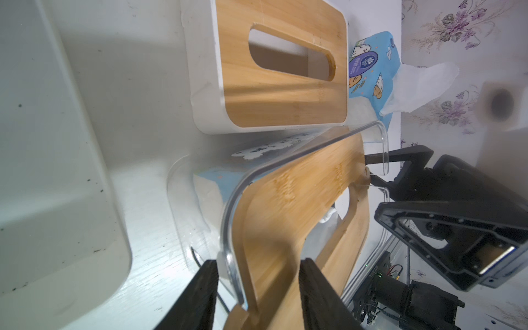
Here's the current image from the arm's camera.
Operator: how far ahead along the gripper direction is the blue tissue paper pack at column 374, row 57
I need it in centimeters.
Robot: 25.7
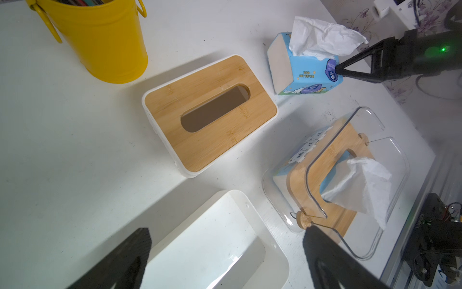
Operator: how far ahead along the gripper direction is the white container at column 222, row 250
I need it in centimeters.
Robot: 8.3
